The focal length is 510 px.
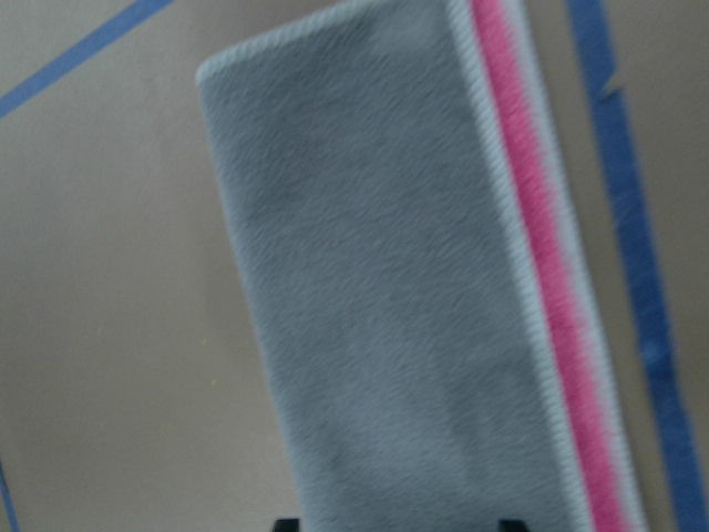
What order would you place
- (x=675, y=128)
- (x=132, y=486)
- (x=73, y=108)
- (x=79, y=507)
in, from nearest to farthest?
(x=675, y=128)
(x=73, y=108)
(x=132, y=486)
(x=79, y=507)

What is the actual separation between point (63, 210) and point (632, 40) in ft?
0.928

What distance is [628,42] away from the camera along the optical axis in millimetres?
163

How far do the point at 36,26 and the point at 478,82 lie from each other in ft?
0.808

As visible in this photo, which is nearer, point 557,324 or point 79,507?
point 557,324

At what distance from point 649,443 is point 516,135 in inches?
4.51

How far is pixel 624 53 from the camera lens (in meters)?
0.164

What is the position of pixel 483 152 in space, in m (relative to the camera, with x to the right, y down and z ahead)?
(0.046, -0.040, 0.181)

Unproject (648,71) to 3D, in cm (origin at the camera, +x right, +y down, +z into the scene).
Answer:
(9.4, -6.1, 16.2)

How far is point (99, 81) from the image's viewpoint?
0.258 m

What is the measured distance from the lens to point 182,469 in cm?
27.6

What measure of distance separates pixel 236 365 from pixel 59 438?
159 mm

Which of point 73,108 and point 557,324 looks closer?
point 557,324

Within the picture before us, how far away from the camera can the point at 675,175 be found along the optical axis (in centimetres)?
16.3

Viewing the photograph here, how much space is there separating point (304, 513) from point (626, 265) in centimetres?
17.3

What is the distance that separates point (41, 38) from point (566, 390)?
0.311 m

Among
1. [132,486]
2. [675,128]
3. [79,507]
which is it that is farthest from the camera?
[79,507]

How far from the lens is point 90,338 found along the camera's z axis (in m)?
0.291

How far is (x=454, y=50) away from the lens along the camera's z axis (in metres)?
0.180

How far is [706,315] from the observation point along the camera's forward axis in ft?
0.537

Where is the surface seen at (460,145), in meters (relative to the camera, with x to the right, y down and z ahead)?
(0.038, -0.042, 0.183)

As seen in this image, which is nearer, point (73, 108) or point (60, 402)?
point (73, 108)

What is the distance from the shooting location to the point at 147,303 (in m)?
0.266
